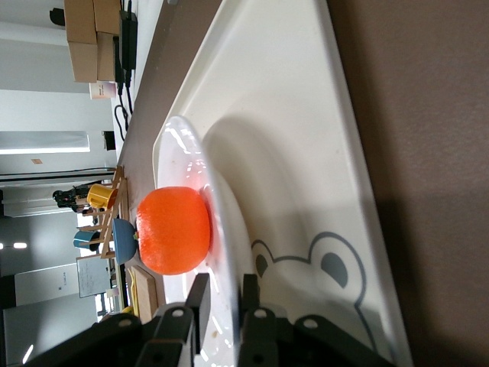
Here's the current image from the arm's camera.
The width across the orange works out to 5.0 centimetres.
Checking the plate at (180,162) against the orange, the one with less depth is the orange.
